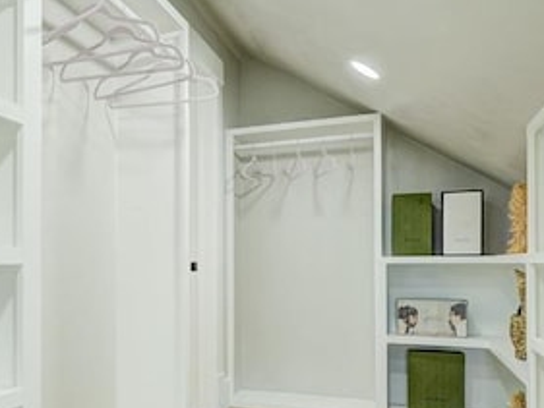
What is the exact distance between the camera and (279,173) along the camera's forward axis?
155 inches

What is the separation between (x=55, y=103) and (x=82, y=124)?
0.18m

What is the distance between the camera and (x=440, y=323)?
11.5ft

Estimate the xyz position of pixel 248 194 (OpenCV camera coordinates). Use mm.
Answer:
(-191, -54, 3977)

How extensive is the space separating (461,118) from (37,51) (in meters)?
2.13

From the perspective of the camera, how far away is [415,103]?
2.96m

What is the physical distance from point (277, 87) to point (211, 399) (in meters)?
2.17

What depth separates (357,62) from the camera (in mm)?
2797

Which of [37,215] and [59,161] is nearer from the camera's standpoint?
[37,215]

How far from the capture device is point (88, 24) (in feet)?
6.94

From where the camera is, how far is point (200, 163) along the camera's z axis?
138 inches

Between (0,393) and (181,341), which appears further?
(181,341)

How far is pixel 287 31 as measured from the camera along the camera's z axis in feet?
9.56

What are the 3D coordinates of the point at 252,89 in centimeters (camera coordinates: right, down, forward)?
(-17, -79, 407)

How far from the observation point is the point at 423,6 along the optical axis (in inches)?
78.5

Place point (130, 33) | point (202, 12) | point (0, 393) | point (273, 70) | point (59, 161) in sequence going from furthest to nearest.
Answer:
point (273, 70) > point (202, 12) > point (59, 161) > point (130, 33) > point (0, 393)

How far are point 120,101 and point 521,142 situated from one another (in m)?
1.84

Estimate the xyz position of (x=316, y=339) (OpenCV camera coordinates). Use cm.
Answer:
(28, 94, 375)

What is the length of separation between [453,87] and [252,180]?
172 cm

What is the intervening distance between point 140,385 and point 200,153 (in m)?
1.75

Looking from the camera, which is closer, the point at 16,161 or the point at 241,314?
the point at 16,161

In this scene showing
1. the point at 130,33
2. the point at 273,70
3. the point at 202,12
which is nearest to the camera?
the point at 130,33

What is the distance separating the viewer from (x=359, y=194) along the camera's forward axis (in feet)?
12.4
